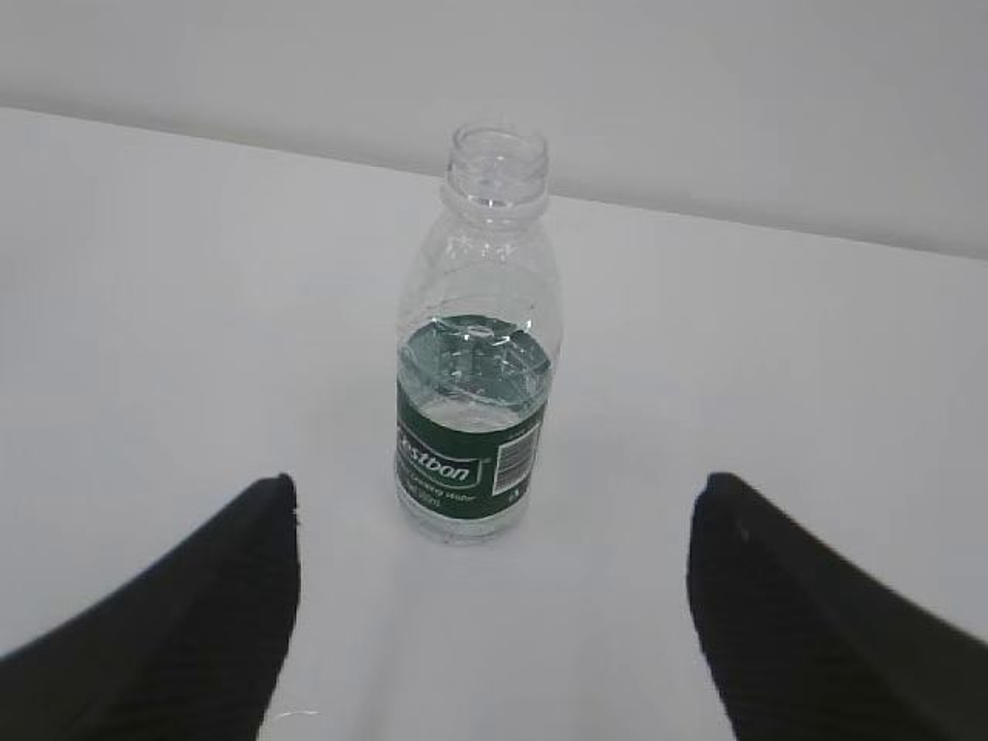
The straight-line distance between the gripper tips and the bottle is 12.4 cm.
